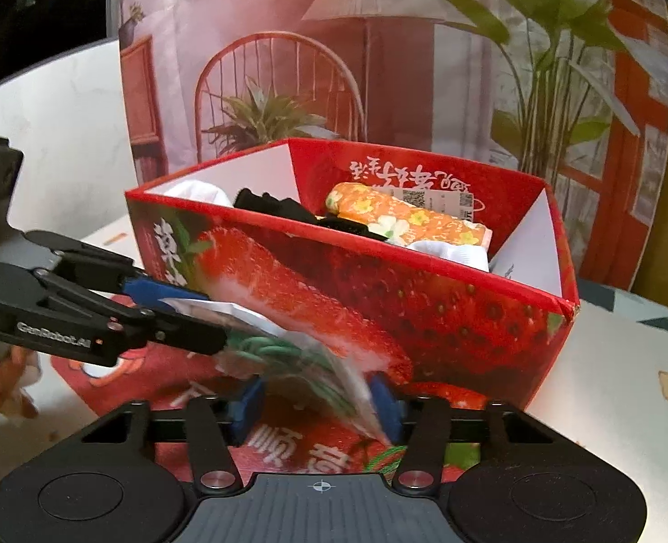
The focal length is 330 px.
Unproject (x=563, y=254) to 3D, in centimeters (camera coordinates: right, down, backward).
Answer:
(11.4, -1.1, -13.9)

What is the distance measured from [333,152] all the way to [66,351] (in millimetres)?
327

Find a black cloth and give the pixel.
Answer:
(280, 208)

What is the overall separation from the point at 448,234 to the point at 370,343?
6.14 inches

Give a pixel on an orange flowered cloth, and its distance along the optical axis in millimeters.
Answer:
[406, 217], 298 millimeters

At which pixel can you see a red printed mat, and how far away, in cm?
(289,447), 18.5 cm

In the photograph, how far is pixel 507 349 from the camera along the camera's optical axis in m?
0.117

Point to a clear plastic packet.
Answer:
[289, 352]

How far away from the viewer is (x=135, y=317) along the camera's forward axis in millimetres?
140

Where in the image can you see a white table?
(627, 393)

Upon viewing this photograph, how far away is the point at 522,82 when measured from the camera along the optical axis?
1.220 feet

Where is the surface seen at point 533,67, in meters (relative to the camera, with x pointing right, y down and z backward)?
(0.285, -0.296, -0.352)

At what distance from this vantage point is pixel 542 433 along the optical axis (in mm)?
65

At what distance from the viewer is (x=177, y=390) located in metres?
0.219

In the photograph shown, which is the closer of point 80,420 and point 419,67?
point 80,420

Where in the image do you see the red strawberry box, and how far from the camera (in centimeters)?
(469, 311), 12.0 centimeters

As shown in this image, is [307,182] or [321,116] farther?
[321,116]

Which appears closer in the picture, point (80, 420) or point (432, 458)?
point (432, 458)

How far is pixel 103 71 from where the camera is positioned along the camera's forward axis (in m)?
0.802

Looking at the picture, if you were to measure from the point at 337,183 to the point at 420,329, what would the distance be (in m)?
0.276

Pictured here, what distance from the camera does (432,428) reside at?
0.074 metres

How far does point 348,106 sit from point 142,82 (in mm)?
597

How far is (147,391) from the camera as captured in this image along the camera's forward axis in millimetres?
216
